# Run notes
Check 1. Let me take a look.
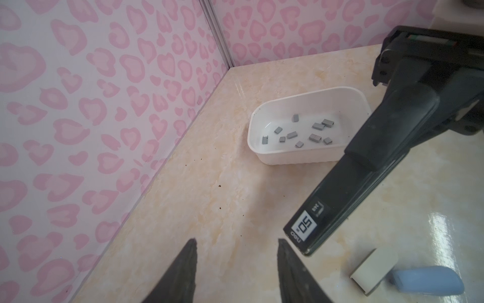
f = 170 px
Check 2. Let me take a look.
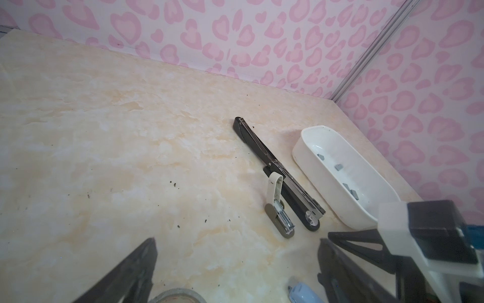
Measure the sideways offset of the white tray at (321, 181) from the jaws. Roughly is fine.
Right 0.20 m.
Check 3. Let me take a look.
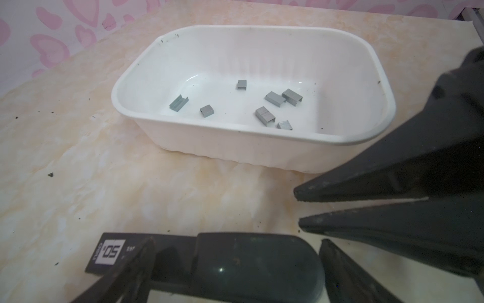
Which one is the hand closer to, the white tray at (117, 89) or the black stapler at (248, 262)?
The black stapler.
